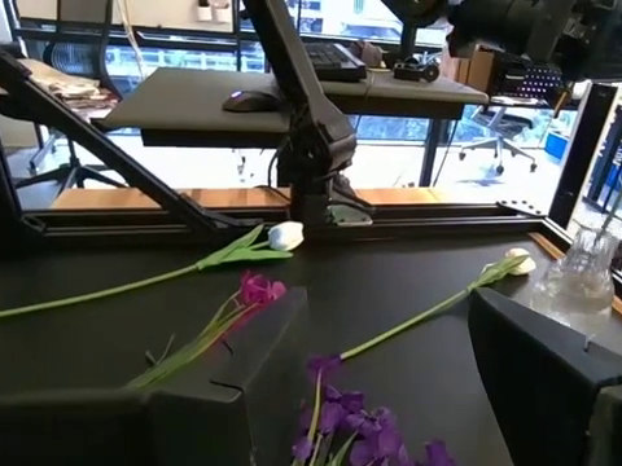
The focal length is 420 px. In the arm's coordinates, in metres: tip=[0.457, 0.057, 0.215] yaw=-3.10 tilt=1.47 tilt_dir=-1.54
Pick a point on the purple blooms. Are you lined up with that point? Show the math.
Purple blooms: pixel (382, 436)
Where the gripper would land, going straight down: below the picture
Gap right in the picture ≈ 0.024 m
Gap up in the picture ≈ 0.117 m
Picture right, in the arm's axes = (cos(yaw), sin(yaw)) = (cos(-3.10), sin(-3.10)) = (-0.999, -0.042)
Picture up, in the arm's axes = (-sin(yaw), cos(yaw)) = (0.042, -0.999)
Move = gap right × picture right + gap up × picture up = 0.024 × (-0.999, -0.042) + 0.117 × (0.042, -0.999) = (-0.019, -0.118) m
Goal = tip + move = (0.457, 0.057) + (-0.019, -0.118) = (0.438, -0.061) m
Distance to move = √((-0.019)² + (-0.118)²) = 0.120 m
Lined up (within 0.02 m)? 0.120 ≥ 0.02, so no
